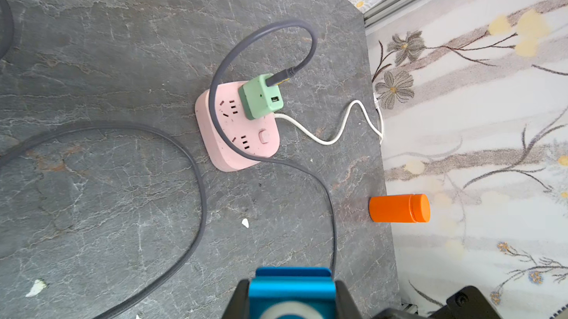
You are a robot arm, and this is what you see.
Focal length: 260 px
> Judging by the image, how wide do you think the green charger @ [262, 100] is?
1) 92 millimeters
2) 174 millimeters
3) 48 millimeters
3
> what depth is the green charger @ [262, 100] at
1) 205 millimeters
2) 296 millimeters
2
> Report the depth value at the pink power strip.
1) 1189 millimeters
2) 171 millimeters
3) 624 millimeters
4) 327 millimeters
4
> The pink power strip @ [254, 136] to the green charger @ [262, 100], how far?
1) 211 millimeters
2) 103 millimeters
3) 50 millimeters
3
